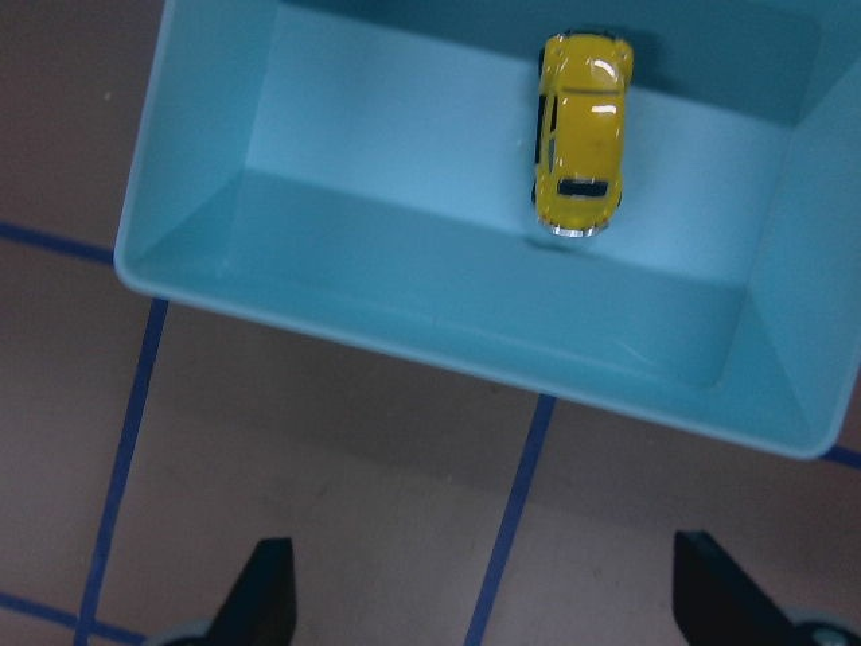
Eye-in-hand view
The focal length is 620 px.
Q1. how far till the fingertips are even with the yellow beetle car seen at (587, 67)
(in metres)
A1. 0.179 metres.

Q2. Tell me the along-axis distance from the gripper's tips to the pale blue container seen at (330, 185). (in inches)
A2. 8.5 inches.

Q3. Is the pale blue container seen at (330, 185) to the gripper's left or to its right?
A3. Left.

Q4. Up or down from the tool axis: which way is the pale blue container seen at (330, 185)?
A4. Up.

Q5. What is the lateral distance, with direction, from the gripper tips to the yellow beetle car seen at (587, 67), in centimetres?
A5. 6.7 centimetres right.

